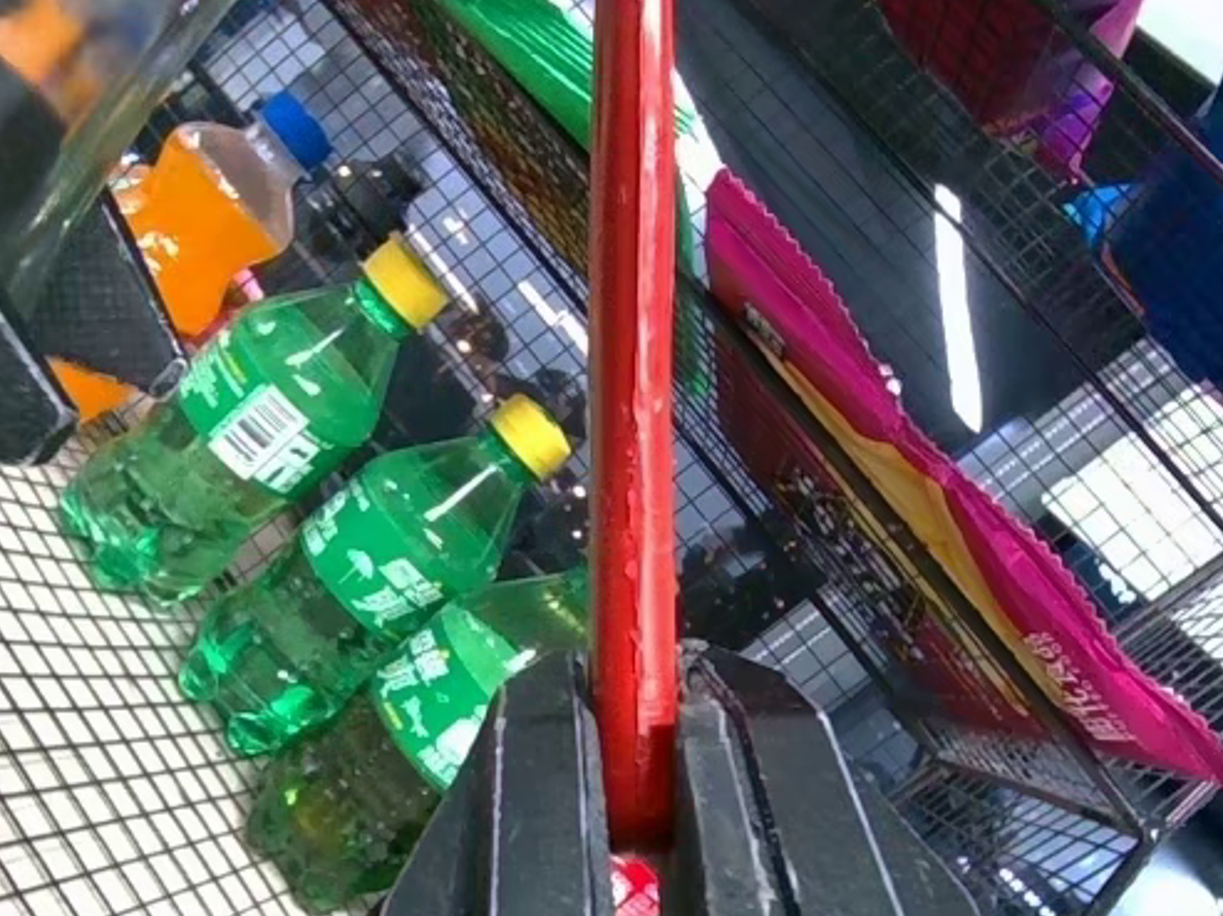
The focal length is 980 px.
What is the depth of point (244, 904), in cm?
29.3
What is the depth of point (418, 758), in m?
0.299
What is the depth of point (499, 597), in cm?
31.4
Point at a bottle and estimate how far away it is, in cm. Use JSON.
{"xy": [284, 390], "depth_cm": 32.4}
